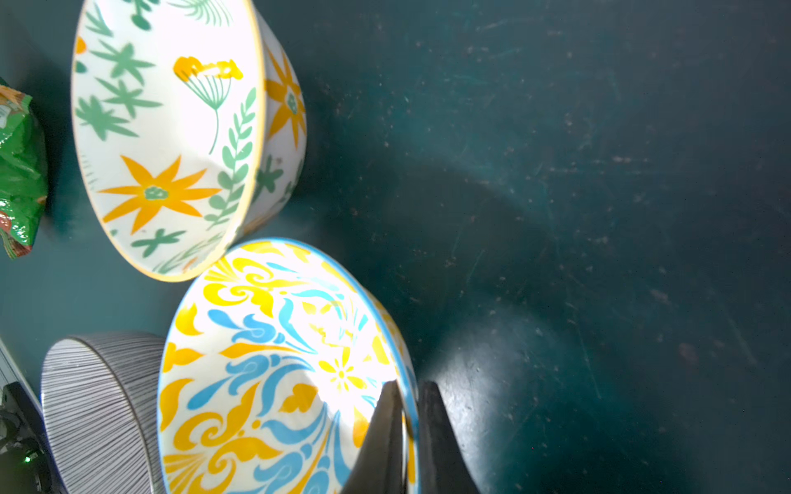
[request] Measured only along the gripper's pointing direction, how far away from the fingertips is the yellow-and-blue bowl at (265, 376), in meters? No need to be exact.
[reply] About 0.03m, forward only.
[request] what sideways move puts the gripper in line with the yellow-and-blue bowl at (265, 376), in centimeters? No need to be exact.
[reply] From here, 6cm left.
